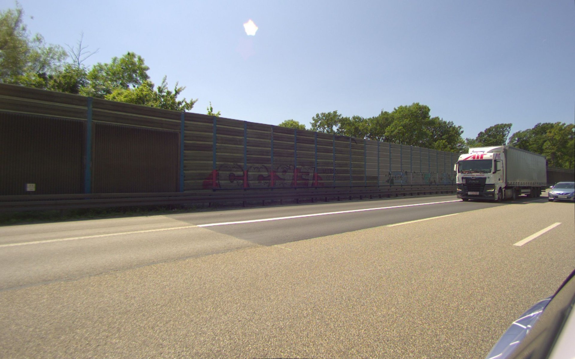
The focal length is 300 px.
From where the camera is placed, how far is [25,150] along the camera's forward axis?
1128 centimetres

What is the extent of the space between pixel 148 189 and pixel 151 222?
14.6 ft

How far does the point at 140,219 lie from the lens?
10848 millimetres

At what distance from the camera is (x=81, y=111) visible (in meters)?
12.5

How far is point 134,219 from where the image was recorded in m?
10.8

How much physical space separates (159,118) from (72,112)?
3523 mm

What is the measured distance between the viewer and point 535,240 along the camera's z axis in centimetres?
721

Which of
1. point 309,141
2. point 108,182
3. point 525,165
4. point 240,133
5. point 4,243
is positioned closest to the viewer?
point 4,243

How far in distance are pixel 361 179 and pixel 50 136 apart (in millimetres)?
20630

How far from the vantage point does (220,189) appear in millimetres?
16594

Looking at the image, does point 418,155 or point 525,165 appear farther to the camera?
point 418,155

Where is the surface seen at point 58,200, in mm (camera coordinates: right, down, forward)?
(-8928, 928, 11797)

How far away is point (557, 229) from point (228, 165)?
1409 cm

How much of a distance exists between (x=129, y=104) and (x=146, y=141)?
5.81 ft

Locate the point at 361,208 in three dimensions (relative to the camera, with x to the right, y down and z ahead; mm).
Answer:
(4057, 1610, 15582)

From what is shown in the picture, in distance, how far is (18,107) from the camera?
1127cm

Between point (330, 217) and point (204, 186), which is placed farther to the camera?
point (204, 186)

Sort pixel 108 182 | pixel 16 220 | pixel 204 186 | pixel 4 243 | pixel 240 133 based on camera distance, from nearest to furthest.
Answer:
pixel 4 243 < pixel 16 220 < pixel 108 182 < pixel 204 186 < pixel 240 133

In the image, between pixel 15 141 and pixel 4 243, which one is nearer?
pixel 4 243

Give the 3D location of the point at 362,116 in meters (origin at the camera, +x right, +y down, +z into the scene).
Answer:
(19.76, -14.50, 74.69)

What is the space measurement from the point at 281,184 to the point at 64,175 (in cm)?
1144

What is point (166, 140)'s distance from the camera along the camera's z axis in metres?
14.7

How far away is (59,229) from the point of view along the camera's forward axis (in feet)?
28.4
